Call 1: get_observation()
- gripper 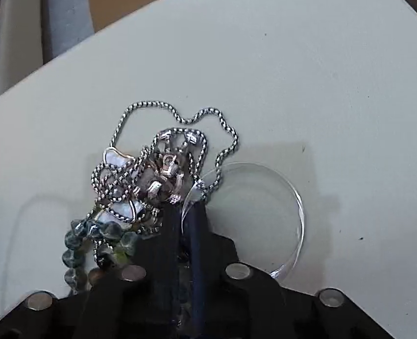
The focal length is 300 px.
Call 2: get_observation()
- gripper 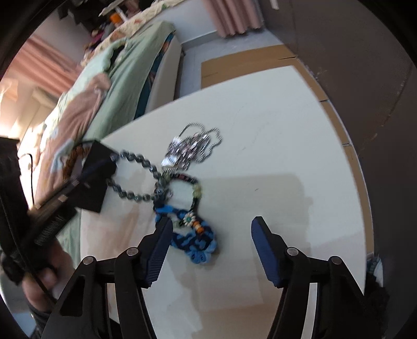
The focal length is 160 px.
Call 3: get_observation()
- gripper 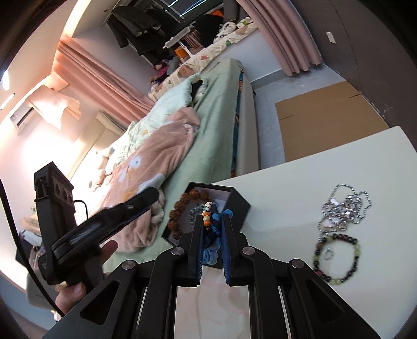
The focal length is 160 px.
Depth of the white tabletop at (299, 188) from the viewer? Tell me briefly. The depth of the white tabletop at (299, 188) is 22 centimeters.
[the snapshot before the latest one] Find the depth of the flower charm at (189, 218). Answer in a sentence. The flower charm at (189, 218) appears at a camera distance of 15 centimeters.
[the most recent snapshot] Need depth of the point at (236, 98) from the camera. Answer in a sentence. The camera sees the point at (236, 98) at a depth of 84 centimeters.
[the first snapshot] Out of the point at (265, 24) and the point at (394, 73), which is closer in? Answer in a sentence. Between the point at (265, 24) and the point at (394, 73), the one that comes first in depth is the point at (394, 73).
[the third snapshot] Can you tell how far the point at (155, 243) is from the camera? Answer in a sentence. Along the camera's viewing axis, the point at (155, 243) is 36 centimeters out.
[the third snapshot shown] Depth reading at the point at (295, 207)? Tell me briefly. The point at (295, 207) is at a depth of 20 centimeters.
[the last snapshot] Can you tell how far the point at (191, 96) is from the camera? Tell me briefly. The scene depth at the point at (191, 96) is 79 centimeters.
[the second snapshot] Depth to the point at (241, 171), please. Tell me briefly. The scene depth at the point at (241, 171) is 16 centimeters.
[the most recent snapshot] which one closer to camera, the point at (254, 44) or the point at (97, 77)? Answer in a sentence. Depth-wise, of the point at (254, 44) and the point at (97, 77), the nearer is the point at (254, 44).
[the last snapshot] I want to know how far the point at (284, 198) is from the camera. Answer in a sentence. The distance between the camera and the point at (284, 198) comes out to 22 centimeters.
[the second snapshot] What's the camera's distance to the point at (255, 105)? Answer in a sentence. The camera sees the point at (255, 105) at a depth of 18 centimeters.
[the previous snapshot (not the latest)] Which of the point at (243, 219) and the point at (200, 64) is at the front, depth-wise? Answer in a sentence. The nearer to the camera, of the point at (243, 219) and the point at (200, 64), is the point at (243, 219).
